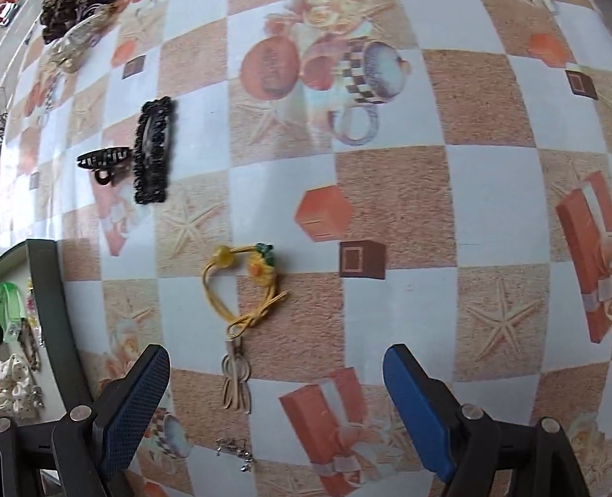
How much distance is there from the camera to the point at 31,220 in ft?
0.81

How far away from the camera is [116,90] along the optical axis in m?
0.21

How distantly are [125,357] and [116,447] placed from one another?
0.19 metres

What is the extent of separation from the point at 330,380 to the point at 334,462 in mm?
64

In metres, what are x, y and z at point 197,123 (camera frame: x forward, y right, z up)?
(0.193, -0.073, 0.088)

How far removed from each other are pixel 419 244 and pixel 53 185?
334mm

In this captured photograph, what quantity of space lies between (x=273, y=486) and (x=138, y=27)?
41.9cm

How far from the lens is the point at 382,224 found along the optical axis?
0.17 metres

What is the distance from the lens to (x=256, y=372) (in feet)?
0.60

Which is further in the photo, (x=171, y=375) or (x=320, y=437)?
(x=171, y=375)

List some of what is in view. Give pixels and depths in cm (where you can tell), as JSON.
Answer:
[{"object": "box", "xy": [52, 306], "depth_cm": 21.2}, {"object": "yellow hair tie", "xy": [244, 285]}]

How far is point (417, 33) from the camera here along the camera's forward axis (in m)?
0.16

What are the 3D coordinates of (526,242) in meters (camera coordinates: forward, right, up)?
(0.144, 0.126, 0.006)

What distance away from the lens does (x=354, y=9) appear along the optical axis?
6.51 inches

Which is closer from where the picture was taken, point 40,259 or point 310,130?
point 310,130

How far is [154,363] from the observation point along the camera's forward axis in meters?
0.09

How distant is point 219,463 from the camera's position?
190 mm

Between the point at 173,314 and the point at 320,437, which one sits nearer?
the point at 320,437
